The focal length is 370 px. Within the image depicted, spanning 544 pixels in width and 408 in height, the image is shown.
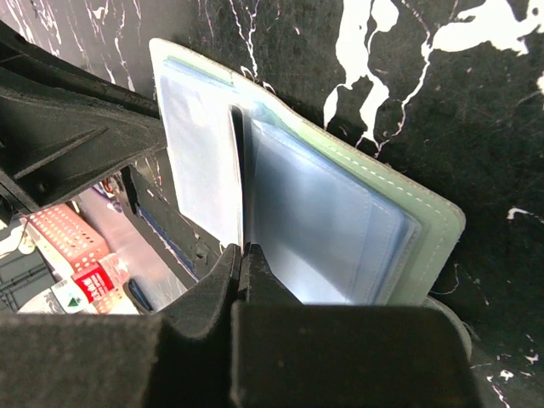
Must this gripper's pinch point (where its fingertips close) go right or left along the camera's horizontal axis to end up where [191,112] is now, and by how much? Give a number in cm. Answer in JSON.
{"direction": "left", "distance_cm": 2.5}

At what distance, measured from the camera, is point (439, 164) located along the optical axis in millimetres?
99

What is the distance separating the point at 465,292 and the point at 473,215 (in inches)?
1.10

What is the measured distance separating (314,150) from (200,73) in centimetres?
6.8

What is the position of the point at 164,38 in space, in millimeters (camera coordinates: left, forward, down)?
(52, 177, -80)

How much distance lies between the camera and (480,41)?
0.08 metres

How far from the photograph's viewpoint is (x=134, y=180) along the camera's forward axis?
35.8cm

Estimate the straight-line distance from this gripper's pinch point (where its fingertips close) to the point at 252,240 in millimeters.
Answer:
19

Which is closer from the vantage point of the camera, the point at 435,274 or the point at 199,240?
the point at 435,274

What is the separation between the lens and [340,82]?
4.35 inches

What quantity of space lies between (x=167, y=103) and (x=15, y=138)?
0.08m

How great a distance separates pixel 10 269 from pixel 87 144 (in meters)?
2.85

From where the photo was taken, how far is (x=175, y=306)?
0.08m

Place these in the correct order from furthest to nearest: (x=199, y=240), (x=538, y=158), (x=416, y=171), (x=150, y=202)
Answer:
(x=150, y=202)
(x=199, y=240)
(x=416, y=171)
(x=538, y=158)

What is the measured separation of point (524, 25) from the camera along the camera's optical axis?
2.82 inches

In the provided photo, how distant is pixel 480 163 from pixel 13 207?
20.5 cm

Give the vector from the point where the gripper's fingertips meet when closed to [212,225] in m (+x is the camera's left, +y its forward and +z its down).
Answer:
(0.021, 0.049, -0.007)

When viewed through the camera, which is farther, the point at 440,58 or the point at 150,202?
the point at 150,202

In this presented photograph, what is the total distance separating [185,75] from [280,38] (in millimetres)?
55

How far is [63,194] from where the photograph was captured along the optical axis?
193mm

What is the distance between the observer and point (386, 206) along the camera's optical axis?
0.11 m

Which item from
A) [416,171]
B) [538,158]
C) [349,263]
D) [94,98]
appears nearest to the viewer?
[538,158]

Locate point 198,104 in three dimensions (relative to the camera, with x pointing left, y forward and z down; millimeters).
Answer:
(32, 160, -43)

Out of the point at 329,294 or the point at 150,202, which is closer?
the point at 329,294

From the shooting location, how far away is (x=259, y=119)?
137mm

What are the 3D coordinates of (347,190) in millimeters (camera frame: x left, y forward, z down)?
(-23, 115, -4)

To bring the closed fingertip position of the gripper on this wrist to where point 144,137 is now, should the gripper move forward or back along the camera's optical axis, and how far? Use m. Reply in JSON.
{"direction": "forward", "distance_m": 0.046}
